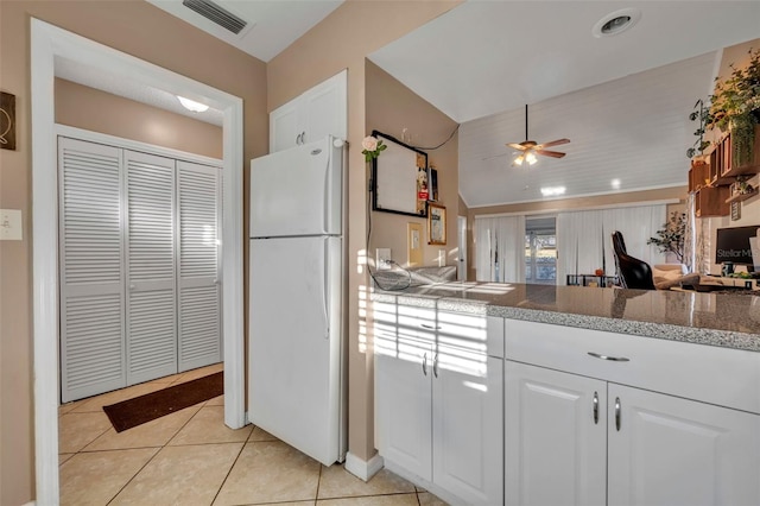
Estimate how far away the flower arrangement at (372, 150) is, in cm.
168.9
